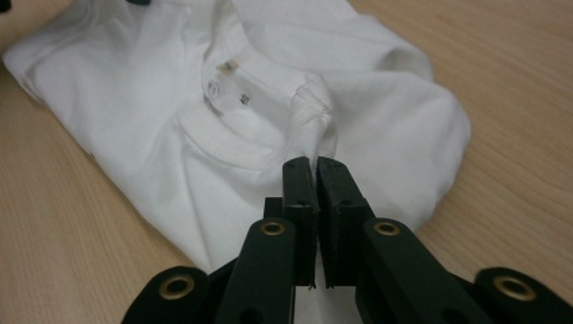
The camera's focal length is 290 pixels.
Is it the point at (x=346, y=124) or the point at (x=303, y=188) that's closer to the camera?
The point at (x=303, y=188) is closer to the camera.
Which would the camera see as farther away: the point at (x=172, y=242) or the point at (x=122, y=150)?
That would be the point at (x=122, y=150).
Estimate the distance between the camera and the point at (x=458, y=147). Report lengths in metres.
Close to 0.146 metres.
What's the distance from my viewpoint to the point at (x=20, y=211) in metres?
Approximately 0.173 metres.
